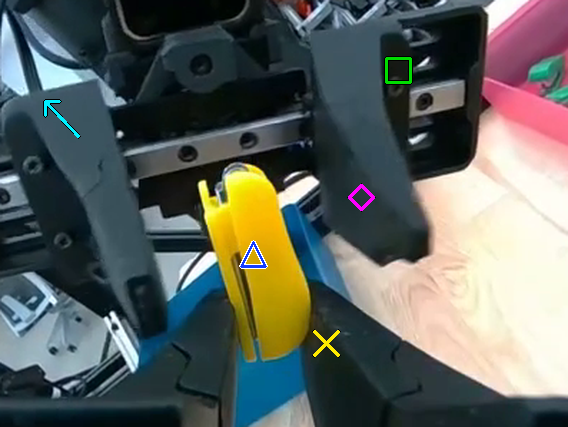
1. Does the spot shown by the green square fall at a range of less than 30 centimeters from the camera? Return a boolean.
True
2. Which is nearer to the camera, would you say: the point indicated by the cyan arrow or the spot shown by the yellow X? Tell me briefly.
The spot shown by the yellow X, it seems.
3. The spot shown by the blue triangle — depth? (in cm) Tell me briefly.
I'd say 9 centimeters.
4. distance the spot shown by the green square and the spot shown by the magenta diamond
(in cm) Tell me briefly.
Somewhere around 6 centimeters.
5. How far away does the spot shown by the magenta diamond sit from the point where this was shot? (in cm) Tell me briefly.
That's 11 centimeters.
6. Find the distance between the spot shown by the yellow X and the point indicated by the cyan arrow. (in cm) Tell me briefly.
My estimate is 10 centimeters.
